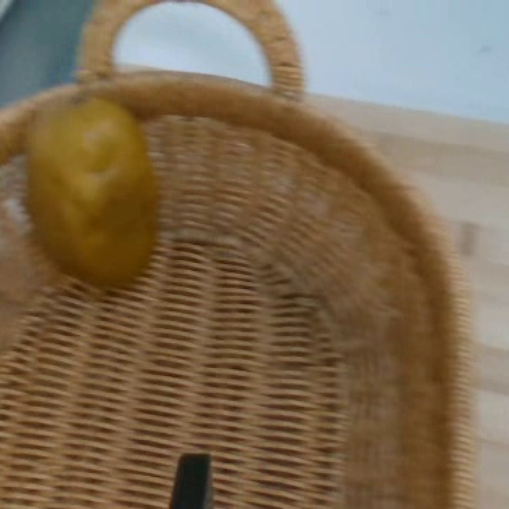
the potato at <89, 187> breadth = 6.0 cm.
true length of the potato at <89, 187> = 8.7 cm.
